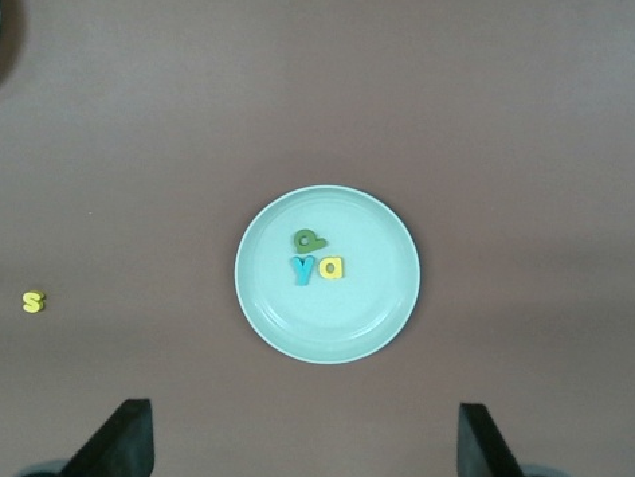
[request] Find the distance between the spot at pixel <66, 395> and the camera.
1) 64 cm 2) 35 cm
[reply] 1
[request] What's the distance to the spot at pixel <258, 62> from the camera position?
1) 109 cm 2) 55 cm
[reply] 2
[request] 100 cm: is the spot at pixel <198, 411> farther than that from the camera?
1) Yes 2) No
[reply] 2
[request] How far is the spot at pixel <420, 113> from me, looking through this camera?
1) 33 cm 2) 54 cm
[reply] 2
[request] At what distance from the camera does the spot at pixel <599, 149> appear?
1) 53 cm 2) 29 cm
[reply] 1
